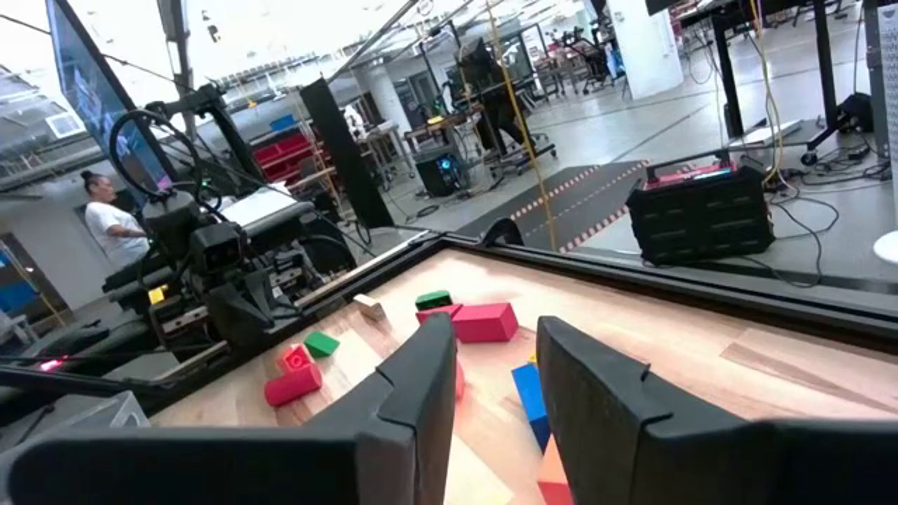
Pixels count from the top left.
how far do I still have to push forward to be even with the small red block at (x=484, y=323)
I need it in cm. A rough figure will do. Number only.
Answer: 32
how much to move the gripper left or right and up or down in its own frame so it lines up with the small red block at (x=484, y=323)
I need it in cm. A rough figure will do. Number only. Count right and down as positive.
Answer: [2, 18]
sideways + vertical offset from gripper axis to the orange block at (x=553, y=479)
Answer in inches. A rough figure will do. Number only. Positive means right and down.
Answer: [2, 6]
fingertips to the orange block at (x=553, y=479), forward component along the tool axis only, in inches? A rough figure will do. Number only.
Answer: 4
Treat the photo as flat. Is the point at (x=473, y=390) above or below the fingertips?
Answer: below
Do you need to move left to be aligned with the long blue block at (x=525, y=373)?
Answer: no
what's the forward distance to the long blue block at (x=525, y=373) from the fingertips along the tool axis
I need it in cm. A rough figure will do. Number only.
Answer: 20
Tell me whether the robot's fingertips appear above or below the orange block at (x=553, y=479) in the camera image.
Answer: above
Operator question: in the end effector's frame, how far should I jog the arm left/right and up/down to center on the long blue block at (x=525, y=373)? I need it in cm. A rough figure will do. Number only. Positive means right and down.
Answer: [4, 16]
